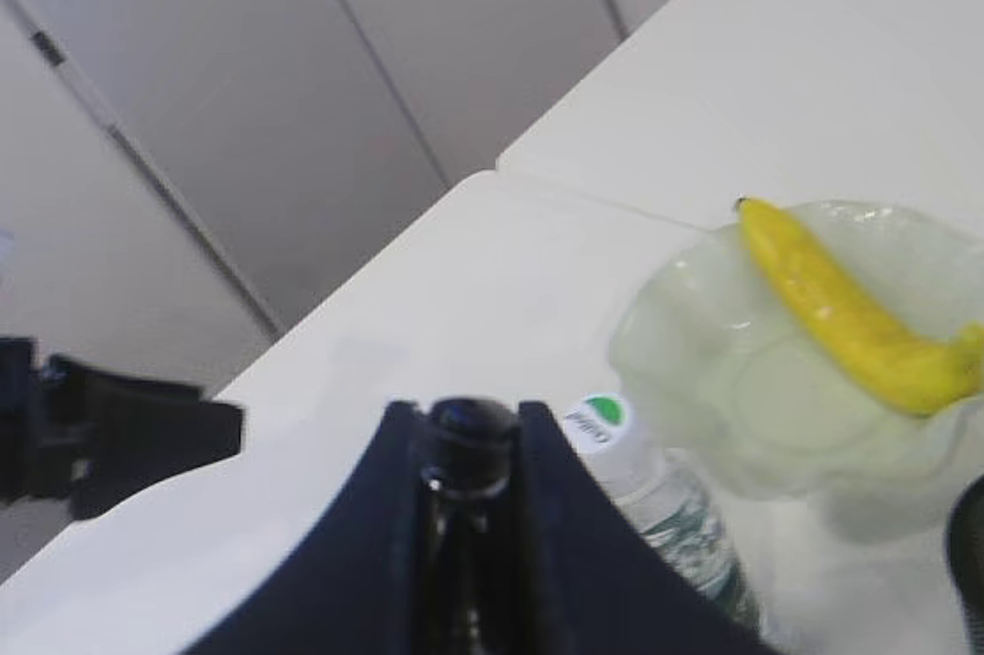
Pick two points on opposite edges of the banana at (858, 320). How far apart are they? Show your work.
Actual size ≈ 16.3 cm
Edge pixels: (749, 256), (978, 391)
Size in the image = √((978 − 749)² + (391 − 256)²) = 266 px
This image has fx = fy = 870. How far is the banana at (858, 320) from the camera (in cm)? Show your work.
Depth = focal length × actual size / size in the image = 870 × 16.3 / 266 = 53.3 cm
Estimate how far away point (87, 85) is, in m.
1.198
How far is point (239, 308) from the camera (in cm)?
140.5
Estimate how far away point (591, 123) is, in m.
0.901
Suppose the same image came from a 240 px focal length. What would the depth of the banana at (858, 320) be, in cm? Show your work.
Depth = focal length × actual size / size in the image = 240 × 16.3 / 266 = 14.7 cm
